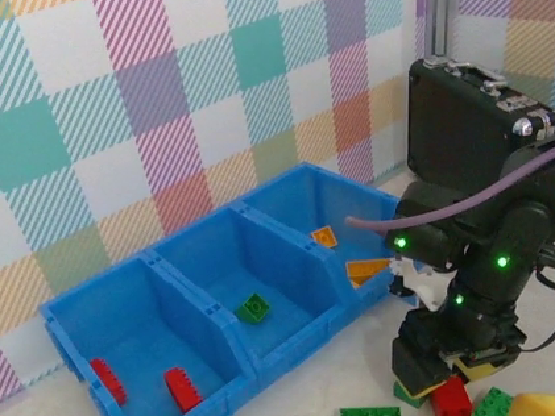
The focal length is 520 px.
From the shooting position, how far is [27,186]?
59.6 cm

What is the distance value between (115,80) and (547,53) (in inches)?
26.48

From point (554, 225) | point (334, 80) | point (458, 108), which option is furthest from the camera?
point (334, 80)

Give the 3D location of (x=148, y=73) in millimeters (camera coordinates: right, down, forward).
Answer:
(-164, -171, 651)

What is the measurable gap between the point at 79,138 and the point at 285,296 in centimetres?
35.0

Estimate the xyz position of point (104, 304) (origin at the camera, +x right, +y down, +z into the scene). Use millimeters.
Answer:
(-227, 127, 660)

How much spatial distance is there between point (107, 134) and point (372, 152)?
1.723 feet

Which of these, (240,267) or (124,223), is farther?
(240,267)

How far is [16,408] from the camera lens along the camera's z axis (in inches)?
24.81

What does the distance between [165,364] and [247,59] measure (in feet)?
1.424

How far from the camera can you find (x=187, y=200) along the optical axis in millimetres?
756

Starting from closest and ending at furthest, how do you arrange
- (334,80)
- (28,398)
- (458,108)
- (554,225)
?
(554,225) < (28,398) < (458,108) < (334,80)

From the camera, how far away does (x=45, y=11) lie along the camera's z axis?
55.0 cm

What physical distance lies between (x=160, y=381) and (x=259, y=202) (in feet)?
0.989

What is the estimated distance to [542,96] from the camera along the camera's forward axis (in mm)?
894

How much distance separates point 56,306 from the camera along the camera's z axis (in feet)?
2.024

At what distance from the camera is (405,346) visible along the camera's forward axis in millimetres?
519

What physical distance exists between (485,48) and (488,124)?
0.304 metres

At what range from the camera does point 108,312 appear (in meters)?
0.666

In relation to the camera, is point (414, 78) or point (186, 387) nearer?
point (186, 387)

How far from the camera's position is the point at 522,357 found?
23.98 inches

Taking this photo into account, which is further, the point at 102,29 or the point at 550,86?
the point at 550,86

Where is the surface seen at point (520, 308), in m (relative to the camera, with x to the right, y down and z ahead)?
(0.308, 0.129, 0.674)
